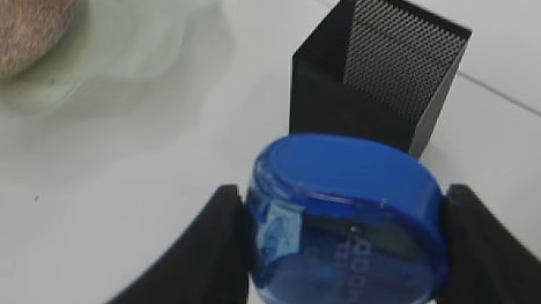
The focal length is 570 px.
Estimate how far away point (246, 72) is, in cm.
41.7
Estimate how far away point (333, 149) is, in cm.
11.0
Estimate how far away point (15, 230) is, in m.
0.329
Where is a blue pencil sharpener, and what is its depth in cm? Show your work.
Location: (349, 246)
Edge pixels: (253, 227), (438, 227)
Size in pixels = 438 − 253 = 185 px
Physical size ≈ 3.4 cm
Distance from the camera = focal length × physical size / size in pixels = 570 × 3.4 / 185 = 10.5 cm
